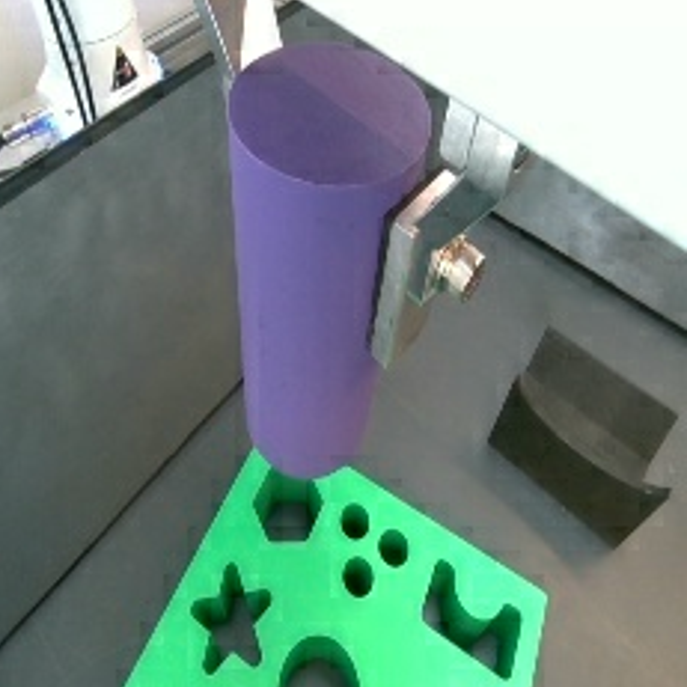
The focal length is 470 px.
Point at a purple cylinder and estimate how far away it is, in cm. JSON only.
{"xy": [325, 138], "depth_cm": 12.3}
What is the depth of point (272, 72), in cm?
13.6
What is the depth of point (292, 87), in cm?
13.4
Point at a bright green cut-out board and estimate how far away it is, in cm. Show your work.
Pixel: (337, 575)
Opposite edges: (173, 596), (542, 596)
Apparent span = 542 − 173 = 369 px
Actual span ≈ 25.8 cm
Depth = focal length × actual span / apparent span = 470 × 25.8 / 369 = 32.9 cm
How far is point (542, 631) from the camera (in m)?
0.357
